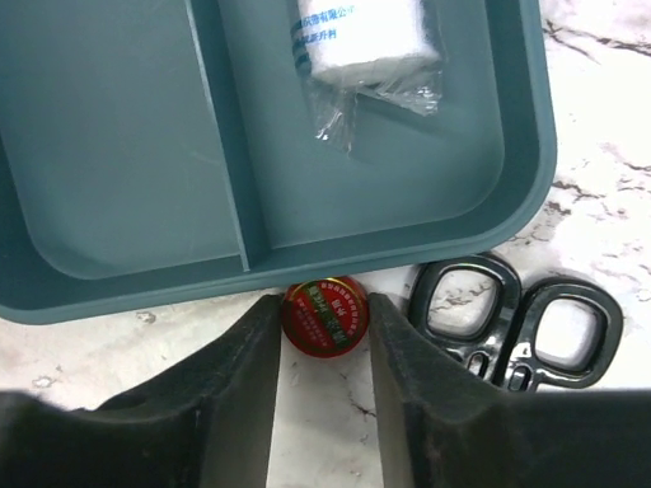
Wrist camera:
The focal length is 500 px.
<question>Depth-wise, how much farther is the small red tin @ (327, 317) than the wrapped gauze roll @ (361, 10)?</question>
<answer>about 3.6 cm</answer>
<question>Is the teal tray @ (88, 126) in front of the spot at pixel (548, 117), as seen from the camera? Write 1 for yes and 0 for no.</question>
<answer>0</answer>
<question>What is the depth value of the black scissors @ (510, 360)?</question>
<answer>about 14.8 cm</answer>
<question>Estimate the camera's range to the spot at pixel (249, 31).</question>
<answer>about 14.0 cm</answer>
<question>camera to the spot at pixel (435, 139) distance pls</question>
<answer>about 14.0 cm</answer>
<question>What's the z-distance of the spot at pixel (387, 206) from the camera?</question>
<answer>about 14.4 cm</answer>
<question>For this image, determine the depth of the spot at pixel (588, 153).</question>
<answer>about 13.8 cm</answer>
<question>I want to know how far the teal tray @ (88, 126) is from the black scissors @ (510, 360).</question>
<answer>about 14.4 cm</answer>
